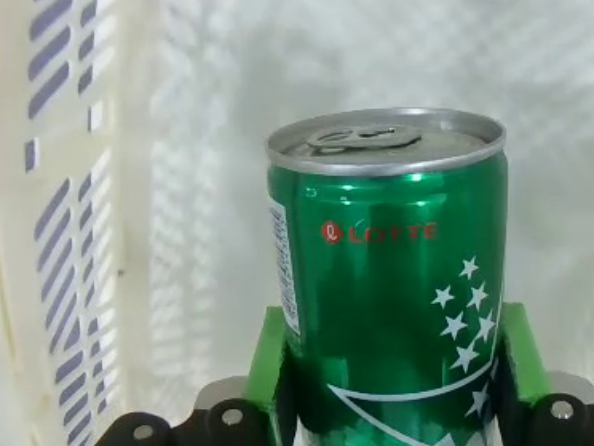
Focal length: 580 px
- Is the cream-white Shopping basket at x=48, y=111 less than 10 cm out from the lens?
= No
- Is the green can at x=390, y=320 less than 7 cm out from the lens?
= No
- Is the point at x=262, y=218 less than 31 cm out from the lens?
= Yes
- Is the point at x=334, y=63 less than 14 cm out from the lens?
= No
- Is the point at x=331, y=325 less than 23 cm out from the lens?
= Yes
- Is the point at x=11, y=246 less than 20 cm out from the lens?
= Yes
